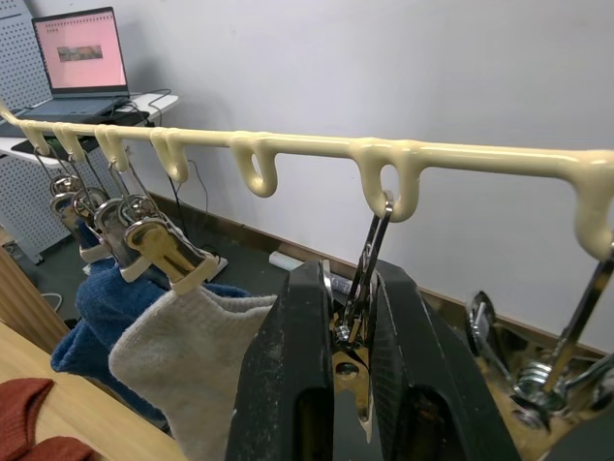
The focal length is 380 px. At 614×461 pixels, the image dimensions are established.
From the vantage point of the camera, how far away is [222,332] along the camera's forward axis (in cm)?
16.5

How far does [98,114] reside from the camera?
1053 millimetres

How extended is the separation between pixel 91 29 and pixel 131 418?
1.165 m

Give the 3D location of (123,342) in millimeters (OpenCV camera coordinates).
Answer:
(-76, 46, 155)

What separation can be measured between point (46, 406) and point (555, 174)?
0.431 m

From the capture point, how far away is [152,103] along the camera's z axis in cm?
110.1

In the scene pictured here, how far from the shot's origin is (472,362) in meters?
0.065

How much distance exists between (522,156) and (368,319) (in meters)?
0.047

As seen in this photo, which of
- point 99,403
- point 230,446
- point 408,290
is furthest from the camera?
point 99,403

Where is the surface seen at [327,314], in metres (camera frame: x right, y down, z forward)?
(0.004, 0.016, 0.074)

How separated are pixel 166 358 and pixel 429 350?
132 mm

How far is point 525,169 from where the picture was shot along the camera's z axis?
0.219 feet

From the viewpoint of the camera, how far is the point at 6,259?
42.1 centimetres

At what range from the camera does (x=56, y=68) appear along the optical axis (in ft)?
3.988

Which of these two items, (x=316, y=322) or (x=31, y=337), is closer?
(x=316, y=322)

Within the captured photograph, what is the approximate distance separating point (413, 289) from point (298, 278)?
0.025 meters

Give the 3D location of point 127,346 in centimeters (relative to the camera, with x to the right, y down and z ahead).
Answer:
(-7.5, 4.8, 15.6)

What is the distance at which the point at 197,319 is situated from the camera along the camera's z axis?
0.159 metres

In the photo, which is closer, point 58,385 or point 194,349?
point 194,349

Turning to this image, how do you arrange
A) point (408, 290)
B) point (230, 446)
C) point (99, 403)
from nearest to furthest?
point (230, 446) → point (408, 290) → point (99, 403)

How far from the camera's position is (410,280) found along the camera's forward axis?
0.085 meters

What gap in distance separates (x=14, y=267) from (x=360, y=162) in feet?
1.617

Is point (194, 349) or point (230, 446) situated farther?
point (194, 349)
